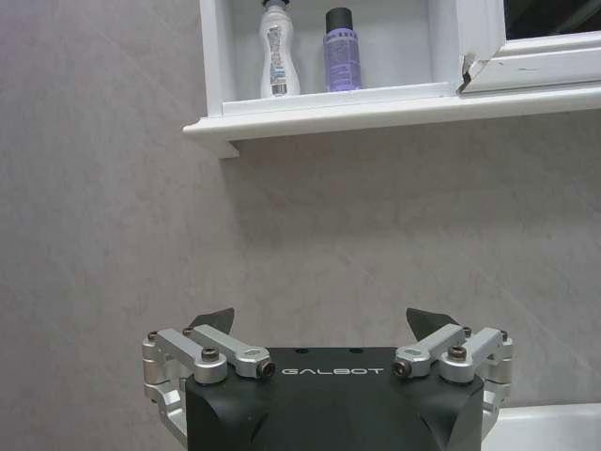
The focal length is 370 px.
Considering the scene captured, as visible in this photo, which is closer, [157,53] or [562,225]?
[562,225]

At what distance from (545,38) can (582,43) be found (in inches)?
1.45

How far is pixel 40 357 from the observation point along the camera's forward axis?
54.6 centimetres

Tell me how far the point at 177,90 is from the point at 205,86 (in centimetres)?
4.0

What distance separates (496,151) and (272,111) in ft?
1.011

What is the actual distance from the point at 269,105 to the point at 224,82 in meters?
0.073

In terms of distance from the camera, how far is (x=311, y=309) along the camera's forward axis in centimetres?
51.5

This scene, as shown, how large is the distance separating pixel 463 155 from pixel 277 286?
31.0 centimetres

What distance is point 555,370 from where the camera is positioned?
0.494 metres

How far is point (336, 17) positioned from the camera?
456mm

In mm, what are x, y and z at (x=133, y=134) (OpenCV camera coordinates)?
(-243, -138, 533)

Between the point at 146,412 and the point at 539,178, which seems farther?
the point at 146,412

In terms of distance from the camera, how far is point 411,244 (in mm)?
504

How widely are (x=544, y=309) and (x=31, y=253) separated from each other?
2.408 ft

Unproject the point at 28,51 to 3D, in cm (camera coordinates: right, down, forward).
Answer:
(-40.4, -26.6, 54.4)

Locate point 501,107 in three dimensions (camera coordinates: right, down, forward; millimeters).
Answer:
(208, -128, 381)

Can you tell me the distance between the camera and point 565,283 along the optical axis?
0.492 meters

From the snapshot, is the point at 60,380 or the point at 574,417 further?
the point at 60,380

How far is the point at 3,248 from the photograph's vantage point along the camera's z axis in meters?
0.549

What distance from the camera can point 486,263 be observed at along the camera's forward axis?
498 mm

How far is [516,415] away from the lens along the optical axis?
1.554 feet
